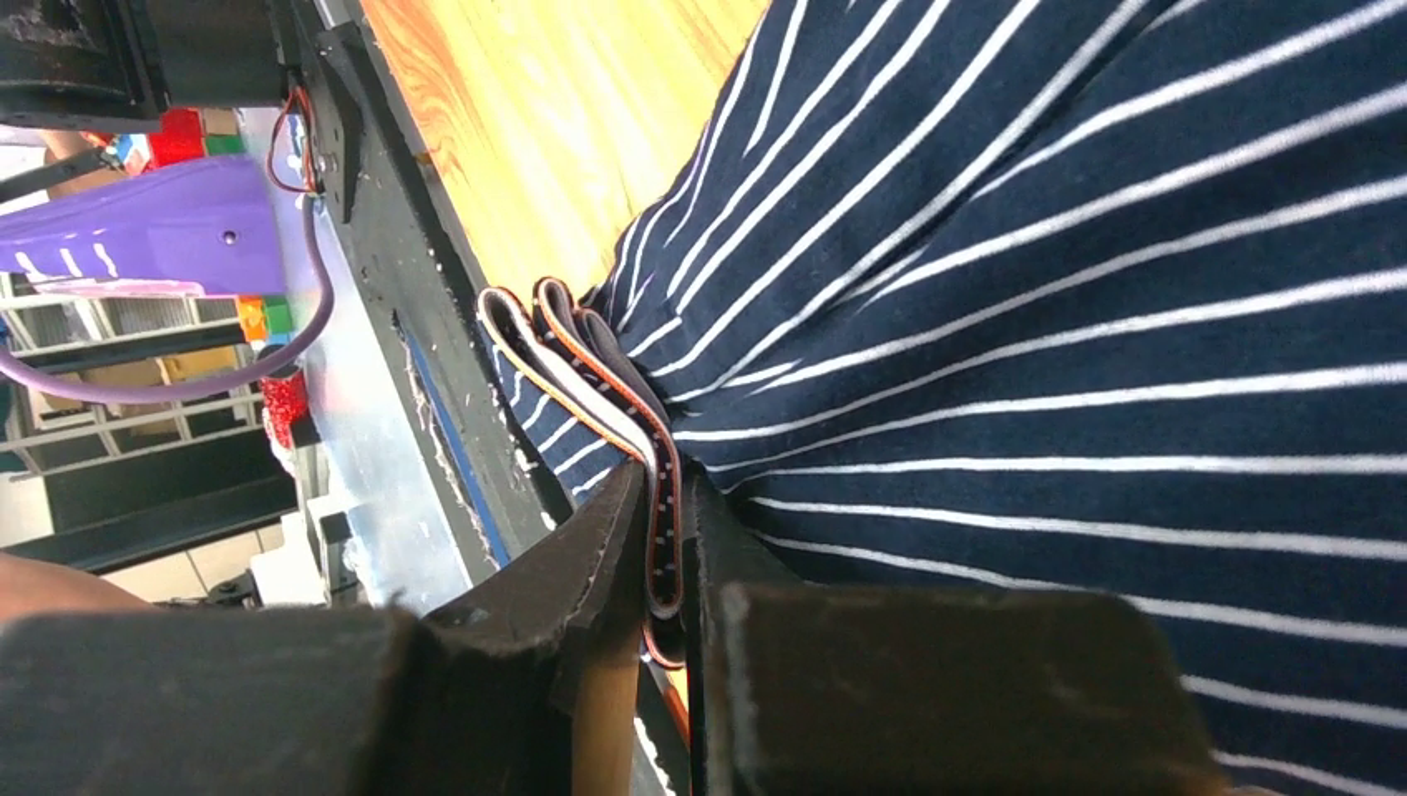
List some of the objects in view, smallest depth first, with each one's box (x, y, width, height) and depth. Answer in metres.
- purple plastic bin: [0, 156, 285, 141], 0.622 m
- green block: [264, 303, 30, 30], 0.710 m

